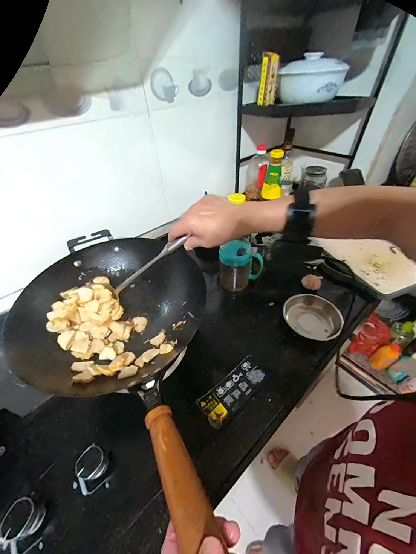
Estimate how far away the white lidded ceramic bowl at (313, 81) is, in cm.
60.0
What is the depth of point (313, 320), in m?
0.496
